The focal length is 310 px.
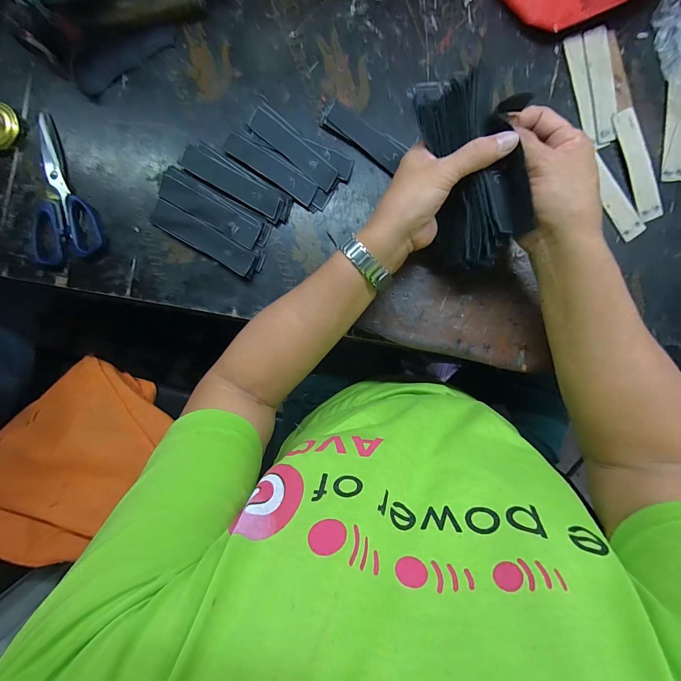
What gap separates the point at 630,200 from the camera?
0.335m

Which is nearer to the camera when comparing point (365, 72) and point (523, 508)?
point (523, 508)

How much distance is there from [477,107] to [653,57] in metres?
0.275

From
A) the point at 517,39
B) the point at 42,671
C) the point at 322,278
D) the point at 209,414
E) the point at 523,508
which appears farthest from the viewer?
the point at 517,39

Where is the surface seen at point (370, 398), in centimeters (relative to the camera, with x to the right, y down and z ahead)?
(3.6, 7.0, 37.1)

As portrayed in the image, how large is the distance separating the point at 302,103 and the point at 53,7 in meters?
0.262

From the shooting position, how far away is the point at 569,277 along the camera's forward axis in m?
0.251

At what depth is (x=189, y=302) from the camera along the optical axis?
369mm

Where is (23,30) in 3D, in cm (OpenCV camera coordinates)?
(-34.1, -33.4, 33.3)

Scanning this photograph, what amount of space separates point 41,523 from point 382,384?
598mm

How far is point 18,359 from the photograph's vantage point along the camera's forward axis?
560 mm

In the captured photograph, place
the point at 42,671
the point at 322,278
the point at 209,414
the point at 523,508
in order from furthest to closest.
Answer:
1. the point at 322,278
2. the point at 209,414
3. the point at 523,508
4. the point at 42,671

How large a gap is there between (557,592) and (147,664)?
19.3cm

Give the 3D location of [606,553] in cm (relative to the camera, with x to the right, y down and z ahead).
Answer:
(15.5, 12.4, 18.0)

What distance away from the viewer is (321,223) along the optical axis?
1.176ft

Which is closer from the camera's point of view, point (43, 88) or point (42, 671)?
point (42, 671)

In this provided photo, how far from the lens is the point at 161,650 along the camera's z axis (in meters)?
0.134

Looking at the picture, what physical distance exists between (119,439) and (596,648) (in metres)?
0.656

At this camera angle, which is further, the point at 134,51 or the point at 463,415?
the point at 134,51

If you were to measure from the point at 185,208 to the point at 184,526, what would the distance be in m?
0.321

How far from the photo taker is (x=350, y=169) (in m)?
0.355

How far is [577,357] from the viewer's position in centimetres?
26.6

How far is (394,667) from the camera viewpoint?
140 mm
